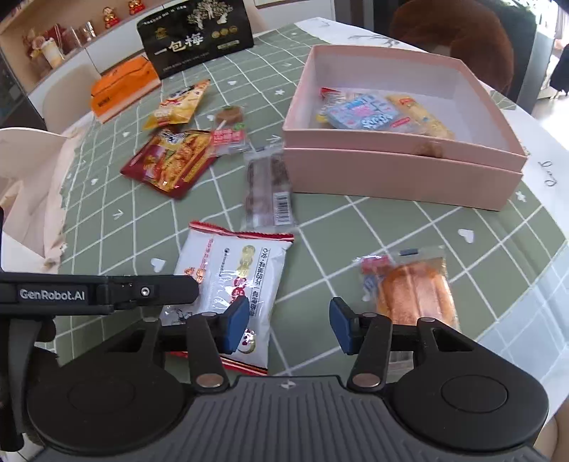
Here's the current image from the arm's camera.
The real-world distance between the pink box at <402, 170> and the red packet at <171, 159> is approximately 0.238 meters.
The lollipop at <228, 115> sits 0.300 meters from the camera.
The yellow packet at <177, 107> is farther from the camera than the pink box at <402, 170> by 0.130 meters.
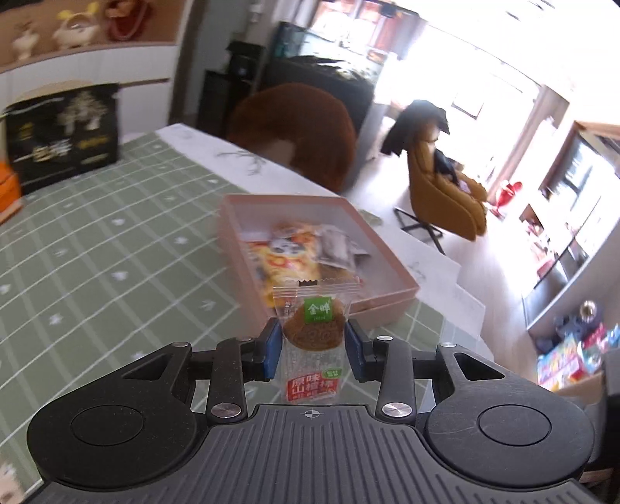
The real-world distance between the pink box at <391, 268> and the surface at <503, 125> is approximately 4.669 meters.
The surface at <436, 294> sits 0.455 meters from the camera.
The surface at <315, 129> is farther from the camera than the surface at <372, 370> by 0.898 meters.
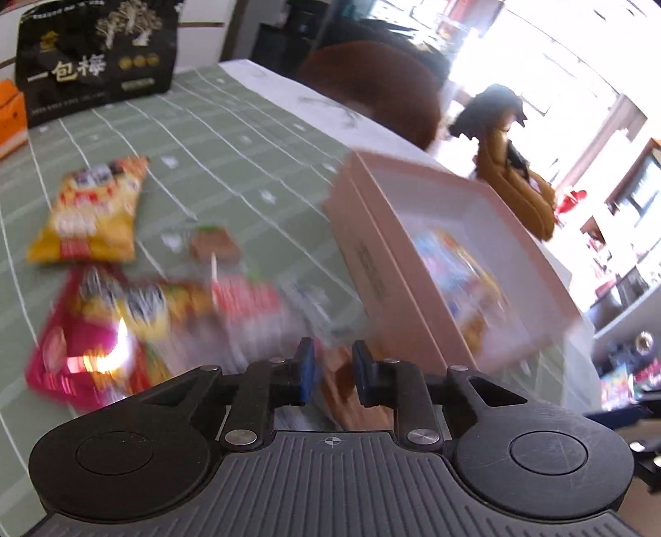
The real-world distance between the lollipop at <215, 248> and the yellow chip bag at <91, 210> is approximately 0.095 meters.
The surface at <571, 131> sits 3.026 meters from the camera.
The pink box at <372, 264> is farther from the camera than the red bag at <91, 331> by 0.091 meters.
